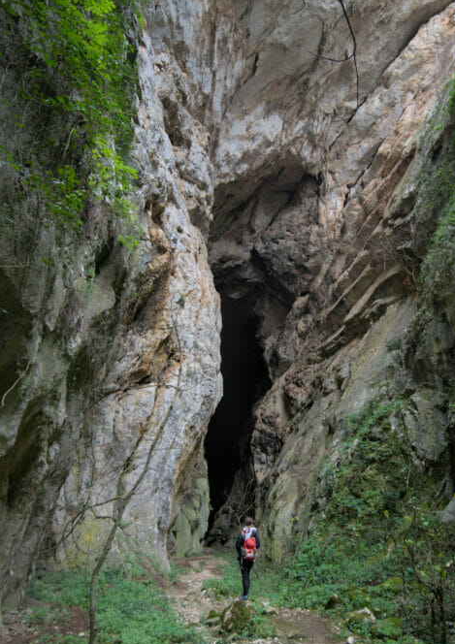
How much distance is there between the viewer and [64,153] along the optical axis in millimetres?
5480

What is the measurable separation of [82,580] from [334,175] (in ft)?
54.3

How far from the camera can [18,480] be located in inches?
250

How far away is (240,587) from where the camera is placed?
9.02 m

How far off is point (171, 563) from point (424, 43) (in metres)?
19.7

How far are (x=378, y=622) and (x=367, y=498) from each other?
4130 mm

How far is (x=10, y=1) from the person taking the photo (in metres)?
4.25

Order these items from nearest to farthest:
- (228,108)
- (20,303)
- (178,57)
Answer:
(20,303), (178,57), (228,108)

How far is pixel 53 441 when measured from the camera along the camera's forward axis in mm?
7134

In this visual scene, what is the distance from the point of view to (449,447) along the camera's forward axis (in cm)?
788

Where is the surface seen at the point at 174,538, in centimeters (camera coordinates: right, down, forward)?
(-143, 601, 1462)

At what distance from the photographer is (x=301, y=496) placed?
12.6m

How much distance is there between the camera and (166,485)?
1226cm

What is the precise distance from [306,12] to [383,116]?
4889 mm

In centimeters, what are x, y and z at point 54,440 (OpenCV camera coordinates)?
(-233, 159, 716)

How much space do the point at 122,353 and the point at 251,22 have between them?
12.2 m

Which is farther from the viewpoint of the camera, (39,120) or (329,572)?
(329,572)

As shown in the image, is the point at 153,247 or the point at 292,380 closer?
the point at 153,247

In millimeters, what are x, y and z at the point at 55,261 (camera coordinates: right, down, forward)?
(-1862, -686, 5544)

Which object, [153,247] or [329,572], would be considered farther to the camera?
[153,247]

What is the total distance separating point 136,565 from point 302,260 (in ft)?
44.8

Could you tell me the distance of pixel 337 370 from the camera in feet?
48.4

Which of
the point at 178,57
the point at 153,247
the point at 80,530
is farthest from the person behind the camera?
the point at 178,57
